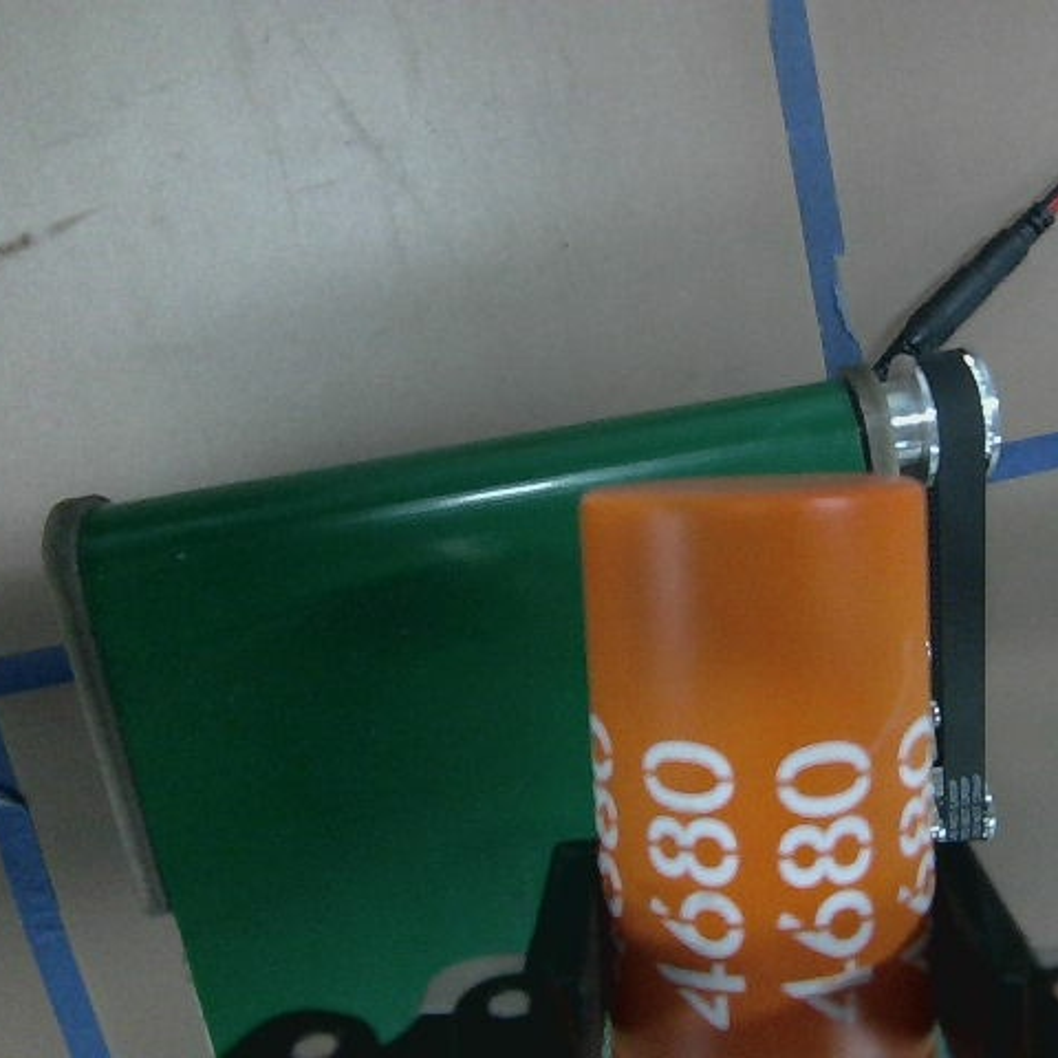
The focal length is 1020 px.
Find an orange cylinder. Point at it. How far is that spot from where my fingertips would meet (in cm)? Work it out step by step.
Where the fingertips would meet: at (759, 899), depth ~ 16.0 cm
Orange cylinder: at (759, 605), depth ~ 11.7 cm
Ahead = object depth - fingertip depth = 11.7 - 16.0 = -4.3 cm
Right of the fingertips ~ -0.3 cm
Down from the fingertips ~ -4.9 cm
Straight-line distance = sqrt(ahead**2 + right**2 + down**2) = sqrt((-4.3)**2 + (-0.3)**2 + (-4.9)**2) = 6.5 cm
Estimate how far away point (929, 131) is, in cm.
25.9
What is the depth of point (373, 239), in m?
0.251
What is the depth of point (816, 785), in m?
0.120
